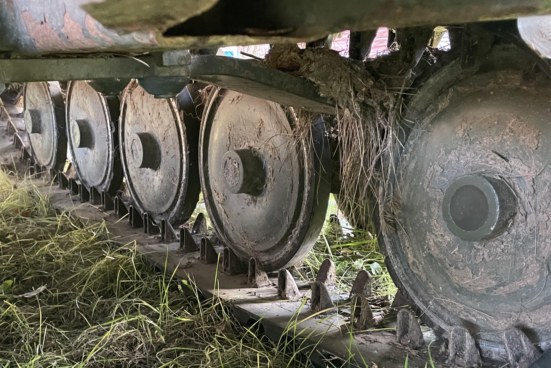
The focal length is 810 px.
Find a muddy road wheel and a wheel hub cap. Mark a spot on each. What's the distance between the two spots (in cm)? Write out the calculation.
Muddy road wheel: at (262, 177), depth ≈ 165.2 cm
Wheel hub cap: at (477, 207), depth ≈ 118.4 cm
Offset across the image ≈ 31.9 cm
Depth offset = 165.2 − 118.4 = 46.8 cm
Distance = √(offset across the image² + depth offset²) = √(31.9² + 46.8²) = 56.6 cm
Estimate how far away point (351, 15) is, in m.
0.804
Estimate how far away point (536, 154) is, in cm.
113.7
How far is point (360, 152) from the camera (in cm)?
137.6
